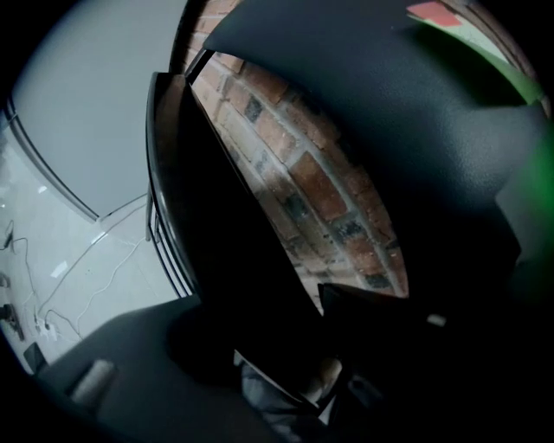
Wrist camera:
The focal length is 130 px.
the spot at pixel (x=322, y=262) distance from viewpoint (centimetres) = 25
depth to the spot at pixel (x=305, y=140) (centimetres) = 16
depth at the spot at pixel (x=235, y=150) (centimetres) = 26
